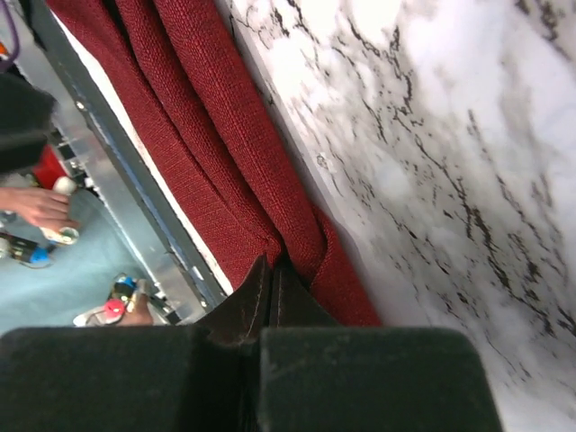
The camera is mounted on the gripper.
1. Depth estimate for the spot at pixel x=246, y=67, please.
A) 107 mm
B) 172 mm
A) 107 mm
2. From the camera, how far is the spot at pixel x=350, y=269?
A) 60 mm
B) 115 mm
B) 115 mm
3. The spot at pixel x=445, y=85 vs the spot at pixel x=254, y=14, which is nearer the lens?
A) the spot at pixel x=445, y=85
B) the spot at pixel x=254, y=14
A) the spot at pixel x=445, y=85
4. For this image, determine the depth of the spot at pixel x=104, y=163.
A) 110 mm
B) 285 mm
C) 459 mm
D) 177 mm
C) 459 mm
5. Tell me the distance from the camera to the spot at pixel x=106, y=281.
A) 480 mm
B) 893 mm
B) 893 mm
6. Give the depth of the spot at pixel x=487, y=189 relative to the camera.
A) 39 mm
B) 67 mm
B) 67 mm
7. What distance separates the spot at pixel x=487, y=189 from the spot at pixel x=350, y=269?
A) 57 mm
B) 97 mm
A) 57 mm
